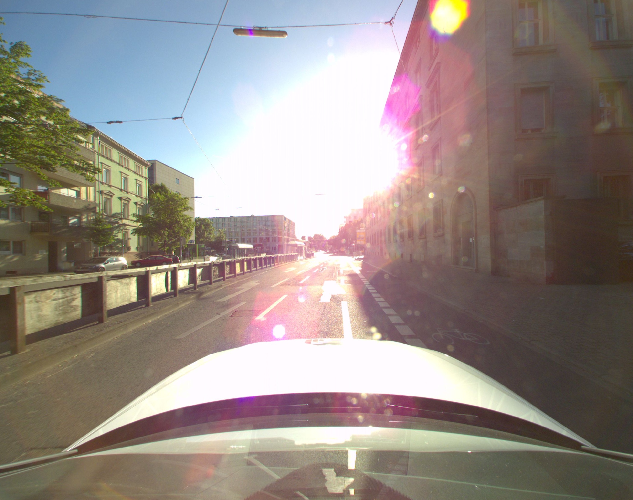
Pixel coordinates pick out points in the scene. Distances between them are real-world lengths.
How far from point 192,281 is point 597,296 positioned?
12.7m

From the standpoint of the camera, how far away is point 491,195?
11106 millimetres

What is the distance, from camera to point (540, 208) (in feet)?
28.7

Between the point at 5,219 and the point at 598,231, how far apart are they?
3644 cm

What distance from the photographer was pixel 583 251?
27.4 feet

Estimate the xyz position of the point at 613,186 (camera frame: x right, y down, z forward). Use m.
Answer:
(13.35, -2.81, 10.82)

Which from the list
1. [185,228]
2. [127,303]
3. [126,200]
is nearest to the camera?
[127,303]

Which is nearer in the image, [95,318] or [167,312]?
[95,318]

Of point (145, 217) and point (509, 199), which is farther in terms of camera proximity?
point (145, 217)

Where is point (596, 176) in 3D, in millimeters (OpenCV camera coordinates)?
(12502, -3230, 10767)

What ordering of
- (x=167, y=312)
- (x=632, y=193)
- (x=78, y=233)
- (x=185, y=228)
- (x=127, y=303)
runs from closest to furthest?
1. (x=127, y=303)
2. (x=167, y=312)
3. (x=632, y=193)
4. (x=78, y=233)
5. (x=185, y=228)

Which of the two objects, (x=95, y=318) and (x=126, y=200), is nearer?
(x=95, y=318)

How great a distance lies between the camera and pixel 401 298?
24.7ft

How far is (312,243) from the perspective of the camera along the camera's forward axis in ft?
214

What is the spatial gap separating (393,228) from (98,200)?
3638 centimetres

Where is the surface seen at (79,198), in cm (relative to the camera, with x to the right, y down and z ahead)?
(-2617, -540, 2570)

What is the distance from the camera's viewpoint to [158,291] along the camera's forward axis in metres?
6.79

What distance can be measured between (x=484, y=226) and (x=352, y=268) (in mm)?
10287

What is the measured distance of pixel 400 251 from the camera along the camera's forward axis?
27682 mm

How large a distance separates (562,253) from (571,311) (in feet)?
14.5

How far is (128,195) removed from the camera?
1336 inches

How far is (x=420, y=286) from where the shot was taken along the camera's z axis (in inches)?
380

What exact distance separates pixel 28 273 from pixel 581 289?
117 ft
